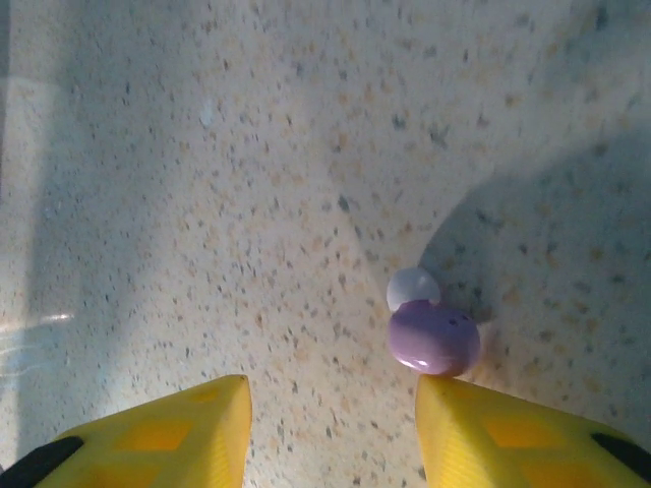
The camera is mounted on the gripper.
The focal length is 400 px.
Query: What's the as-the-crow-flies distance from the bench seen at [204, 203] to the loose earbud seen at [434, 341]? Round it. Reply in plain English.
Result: Straight-line distance, the bench seen at [204, 203] to the loose earbud seen at [434, 341]: 10 centimeters.
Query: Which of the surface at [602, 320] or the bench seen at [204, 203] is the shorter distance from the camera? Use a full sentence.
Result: In the comparison between the surface at [602, 320] and the bench seen at [204, 203], the closer to the camera is the surface at [602, 320].
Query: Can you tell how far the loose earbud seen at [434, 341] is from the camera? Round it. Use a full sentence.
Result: From the viewpoint of this photo, the loose earbud seen at [434, 341] is 8 centimeters away.
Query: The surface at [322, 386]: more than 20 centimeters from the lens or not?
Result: no
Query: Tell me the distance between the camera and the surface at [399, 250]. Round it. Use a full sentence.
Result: By my estimate, the surface at [399, 250] is 10 centimeters from the camera.
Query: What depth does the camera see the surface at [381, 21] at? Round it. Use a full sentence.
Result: The surface at [381, 21] sits 10 centimeters from the camera.
